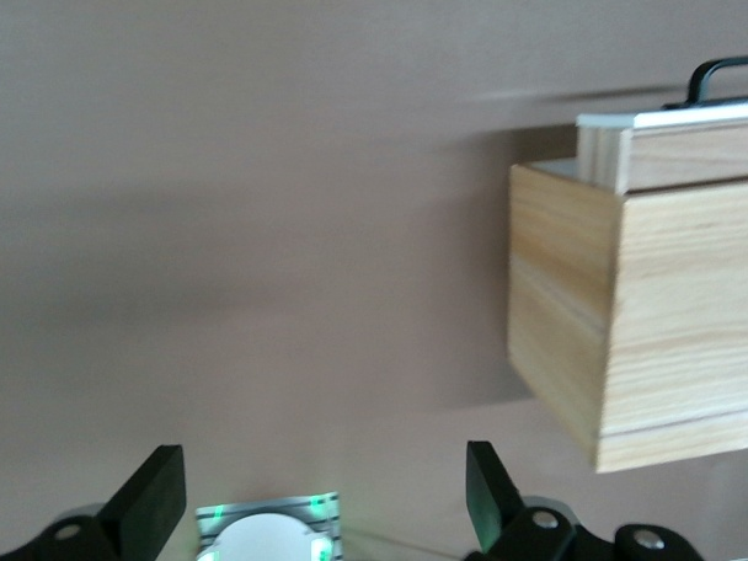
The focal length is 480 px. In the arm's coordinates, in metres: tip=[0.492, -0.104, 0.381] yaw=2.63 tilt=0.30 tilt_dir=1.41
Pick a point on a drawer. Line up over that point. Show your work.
Drawer: at (662, 126)
Where the gripper would land: (310, 202)
Error right in the picture ≈ 0.262 m
Error up in the picture ≈ 0.087 m
Picture right, in the arm's axes = (cos(yaw), sin(yaw)) = (cos(2.63), sin(2.63)) = (-0.872, 0.490)
Picture up, in the arm's axes = (-sin(yaw), cos(yaw)) = (-0.490, -0.872)
Move = error right × picture right + error up × picture up = 0.262 × (-0.872, 0.490) + 0.087 × (-0.490, -0.872) = (-0.271, 0.053) m
Goal = tip + move = (0.492, -0.104) + (-0.271, 0.053) = (0.221, -0.051) m
Length of the move = √((-0.271)² + 0.053²) = 0.276 m
Lined up before moving (within 0.02 m)? 0.276 ≥ 0.02, so no
